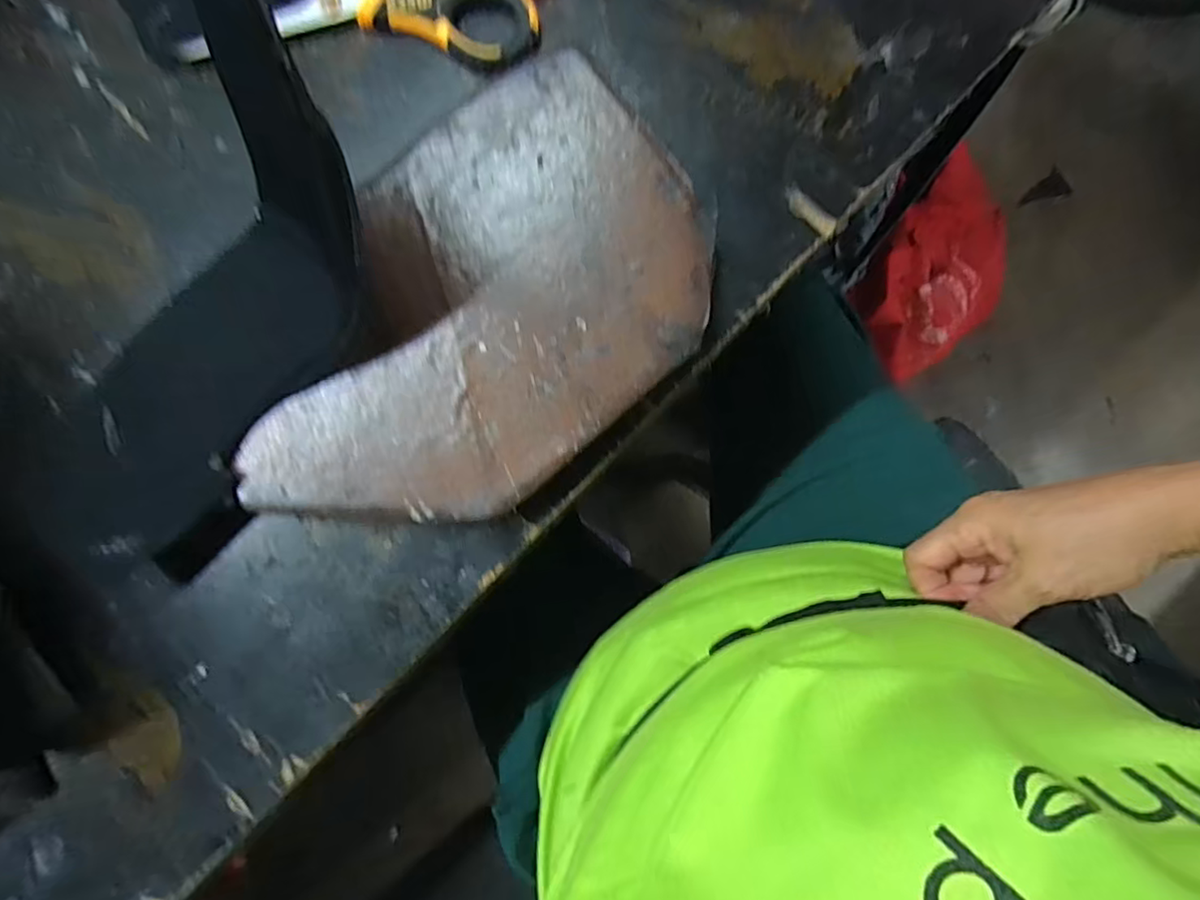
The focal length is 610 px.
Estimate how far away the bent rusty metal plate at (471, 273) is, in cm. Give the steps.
Endpoints: (246, 510), (663, 146)
Actual span ~ 28.1 cm
Apparent span = sqrt((663 - 246)**2 + (510 - 146)**2) = 554 px
Depth = focal length * actual span / apparent span = 610 * 28.1 / 554 = 30.9 cm
